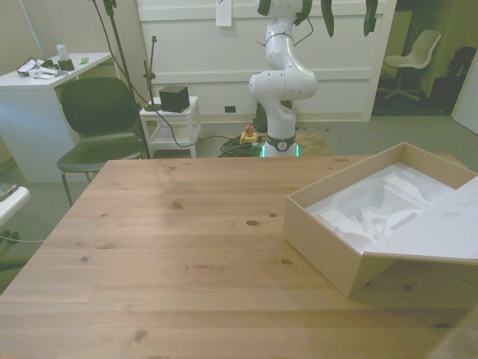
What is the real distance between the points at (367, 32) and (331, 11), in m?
0.099
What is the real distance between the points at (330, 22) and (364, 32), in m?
0.092
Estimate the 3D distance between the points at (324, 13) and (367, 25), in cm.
10.4
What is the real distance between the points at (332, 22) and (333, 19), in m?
0.006
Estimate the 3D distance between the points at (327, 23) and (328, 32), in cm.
2.0
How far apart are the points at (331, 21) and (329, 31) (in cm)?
2.1
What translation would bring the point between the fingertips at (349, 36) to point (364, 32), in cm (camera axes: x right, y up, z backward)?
3.8, 1.1, -0.4
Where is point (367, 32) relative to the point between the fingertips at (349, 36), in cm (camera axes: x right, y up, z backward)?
4.0, 0.6, 0.5
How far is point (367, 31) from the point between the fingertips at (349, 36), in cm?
4.1
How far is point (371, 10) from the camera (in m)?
0.667
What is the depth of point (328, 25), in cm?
66.7
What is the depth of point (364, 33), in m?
0.690
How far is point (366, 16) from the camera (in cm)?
67.7
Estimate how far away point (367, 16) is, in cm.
67.3
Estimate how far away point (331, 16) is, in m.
0.660
